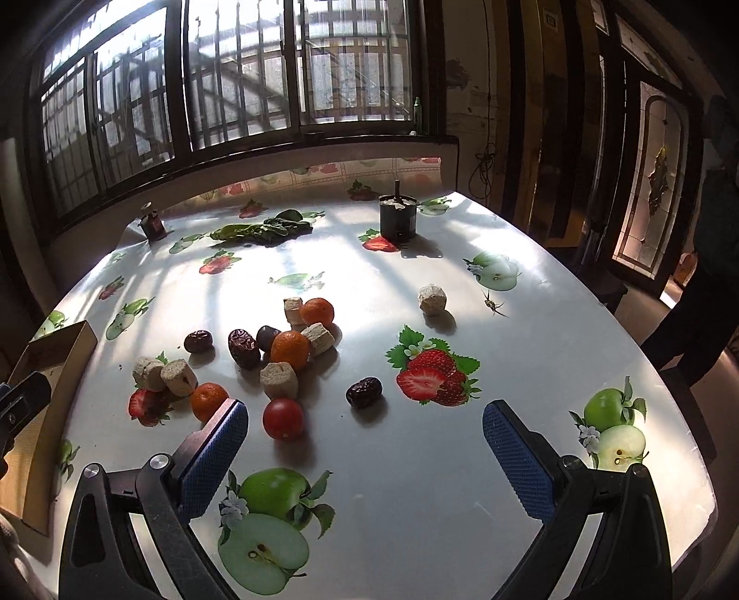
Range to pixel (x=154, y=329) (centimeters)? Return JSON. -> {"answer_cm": 28.2}
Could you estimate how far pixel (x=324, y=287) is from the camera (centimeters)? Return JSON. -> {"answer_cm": 33.0}
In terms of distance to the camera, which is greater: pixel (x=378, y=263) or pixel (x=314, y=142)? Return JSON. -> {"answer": "pixel (x=314, y=142)"}
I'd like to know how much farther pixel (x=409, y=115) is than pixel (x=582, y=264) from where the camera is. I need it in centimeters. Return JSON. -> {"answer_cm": 19.6}
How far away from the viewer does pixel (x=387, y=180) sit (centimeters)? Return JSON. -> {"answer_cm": 61.8}
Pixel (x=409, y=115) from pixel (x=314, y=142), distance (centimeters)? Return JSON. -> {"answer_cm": 50.0}
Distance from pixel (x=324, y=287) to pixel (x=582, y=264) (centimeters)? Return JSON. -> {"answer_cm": 116.7}
